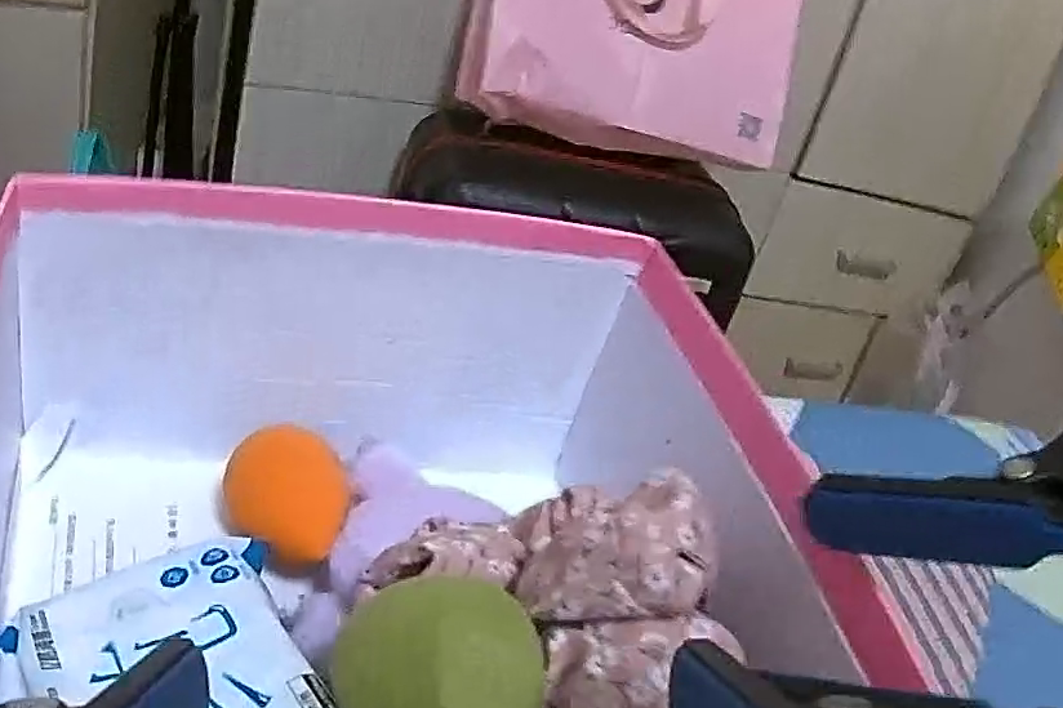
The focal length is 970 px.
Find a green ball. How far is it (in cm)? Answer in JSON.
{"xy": [439, 668], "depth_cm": 18.5}
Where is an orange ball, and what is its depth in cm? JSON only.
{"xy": [287, 494], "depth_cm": 29.0}
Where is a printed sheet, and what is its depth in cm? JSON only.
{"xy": [110, 513], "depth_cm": 30.7}
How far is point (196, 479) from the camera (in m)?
0.326
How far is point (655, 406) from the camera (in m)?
0.301
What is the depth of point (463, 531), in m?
0.236
